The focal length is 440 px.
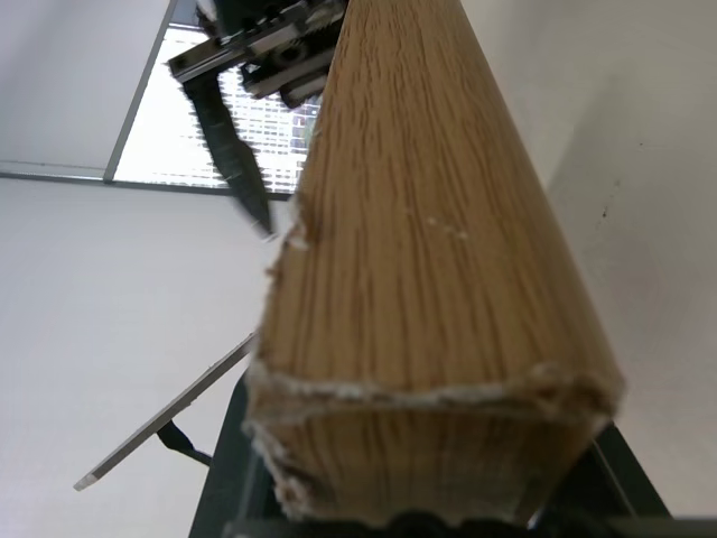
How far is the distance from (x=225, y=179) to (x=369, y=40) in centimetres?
9.9

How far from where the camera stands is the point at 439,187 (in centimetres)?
7.2

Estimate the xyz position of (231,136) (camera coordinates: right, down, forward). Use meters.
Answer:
(-0.054, -0.057, 0.186)

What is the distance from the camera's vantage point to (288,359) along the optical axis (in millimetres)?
59

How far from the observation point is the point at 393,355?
60 mm

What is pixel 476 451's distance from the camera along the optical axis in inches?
2.65

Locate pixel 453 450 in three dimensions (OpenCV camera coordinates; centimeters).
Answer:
(1.4, 2.7, 6.7)

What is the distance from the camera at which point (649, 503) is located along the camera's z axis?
7.1cm

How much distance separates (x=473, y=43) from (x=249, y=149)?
110 millimetres

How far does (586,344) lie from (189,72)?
0.174m

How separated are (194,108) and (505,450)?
0.601 ft

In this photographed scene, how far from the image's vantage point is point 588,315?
6.8cm

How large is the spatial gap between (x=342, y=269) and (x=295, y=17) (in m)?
0.139

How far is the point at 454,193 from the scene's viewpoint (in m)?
0.072

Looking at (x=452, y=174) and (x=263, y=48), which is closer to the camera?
(x=452, y=174)

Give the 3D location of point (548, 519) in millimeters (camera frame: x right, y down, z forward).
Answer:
(26, 34, 59)

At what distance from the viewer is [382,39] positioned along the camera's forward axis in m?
0.101

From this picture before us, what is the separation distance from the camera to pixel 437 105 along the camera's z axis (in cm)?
8.4

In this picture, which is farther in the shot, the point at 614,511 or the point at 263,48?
the point at 263,48

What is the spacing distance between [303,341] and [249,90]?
6.19 inches

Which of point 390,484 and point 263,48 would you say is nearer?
point 390,484
